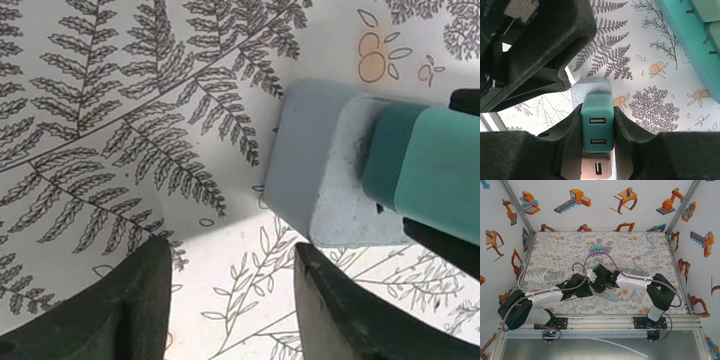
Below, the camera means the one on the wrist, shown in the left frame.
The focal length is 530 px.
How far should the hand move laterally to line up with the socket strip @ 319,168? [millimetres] 23 to the right
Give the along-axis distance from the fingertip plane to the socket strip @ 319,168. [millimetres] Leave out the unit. 10
